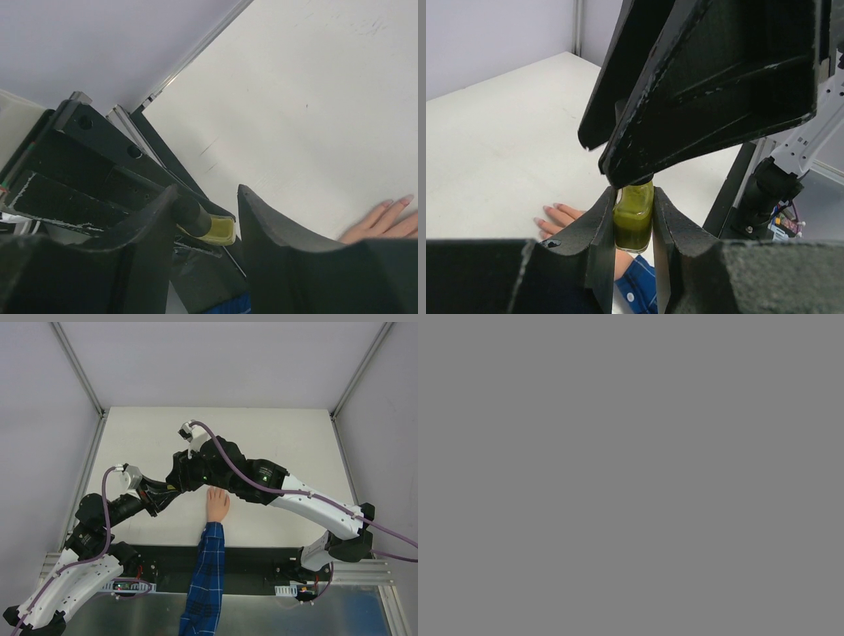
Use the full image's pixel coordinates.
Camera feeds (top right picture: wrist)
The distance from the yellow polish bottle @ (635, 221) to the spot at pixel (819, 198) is 72.5 cm.
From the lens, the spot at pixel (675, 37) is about 8.2 cm away.
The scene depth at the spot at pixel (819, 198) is 66.0 cm.
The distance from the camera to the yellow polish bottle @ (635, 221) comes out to 10.9 cm.
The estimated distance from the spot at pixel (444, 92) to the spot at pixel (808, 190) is 96.4 cm.
